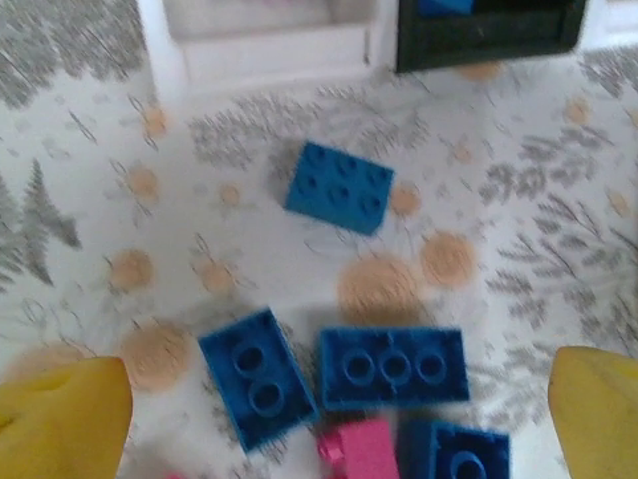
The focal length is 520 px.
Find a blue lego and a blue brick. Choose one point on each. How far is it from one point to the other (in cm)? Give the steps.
Blue lego: pixel (341, 189), depth ≈ 24.8 cm
Blue brick: pixel (267, 397), depth ≈ 20.5 cm
Difference in the image plane ≈ 8.8 cm
Depth difference = 24.8 - 20.5 = 4.3 cm
Straight-line distance = sqrt(difference in the image plane^2 + depth difference^2) = sqrt(8.8^2 + 4.3^2) = 9.8 cm
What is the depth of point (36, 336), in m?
0.215
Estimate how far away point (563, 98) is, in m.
0.328
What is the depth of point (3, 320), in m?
0.215
